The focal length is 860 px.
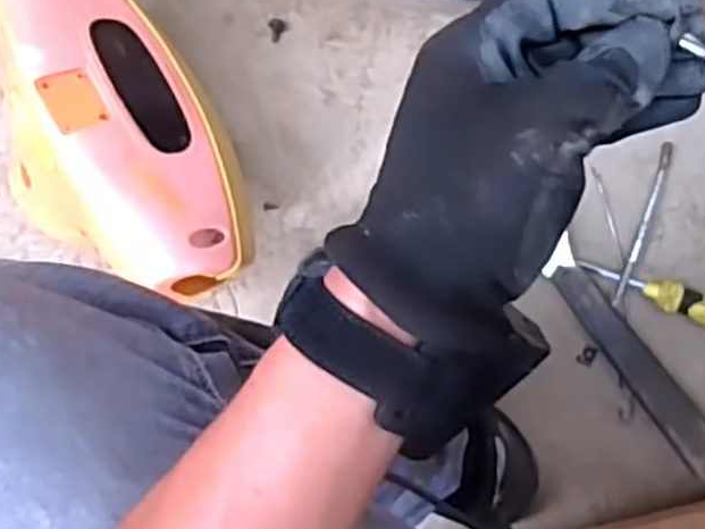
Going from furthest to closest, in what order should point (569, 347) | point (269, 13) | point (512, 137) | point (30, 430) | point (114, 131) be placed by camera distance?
point (269, 13) > point (569, 347) > point (114, 131) > point (30, 430) > point (512, 137)

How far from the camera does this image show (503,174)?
10.31 inches

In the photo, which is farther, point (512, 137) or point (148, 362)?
point (148, 362)

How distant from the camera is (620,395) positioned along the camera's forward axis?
69.6cm

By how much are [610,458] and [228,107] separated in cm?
45.2

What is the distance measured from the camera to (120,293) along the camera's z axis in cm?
38.3

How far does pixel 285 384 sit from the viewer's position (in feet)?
0.918

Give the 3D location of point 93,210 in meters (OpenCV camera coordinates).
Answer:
(-0.182, -0.039, 0.632)

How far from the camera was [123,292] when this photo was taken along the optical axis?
0.383 m

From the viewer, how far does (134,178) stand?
628 millimetres

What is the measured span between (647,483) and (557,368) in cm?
11.9

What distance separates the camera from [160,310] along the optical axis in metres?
0.392

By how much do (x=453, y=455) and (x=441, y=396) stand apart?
0.314 m

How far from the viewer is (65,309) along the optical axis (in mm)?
348

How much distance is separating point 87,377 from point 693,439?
50.1cm

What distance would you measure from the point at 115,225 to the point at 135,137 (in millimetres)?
65

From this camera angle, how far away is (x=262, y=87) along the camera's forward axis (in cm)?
77.6

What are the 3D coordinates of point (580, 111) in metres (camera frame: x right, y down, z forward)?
(0.073, -0.049, 0.267)

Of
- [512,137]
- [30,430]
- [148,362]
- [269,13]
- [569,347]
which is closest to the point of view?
[512,137]

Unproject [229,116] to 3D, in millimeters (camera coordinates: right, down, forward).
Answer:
(-109, -133, 784)

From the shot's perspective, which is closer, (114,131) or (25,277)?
(25,277)

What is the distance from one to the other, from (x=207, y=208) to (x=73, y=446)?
0.348 meters
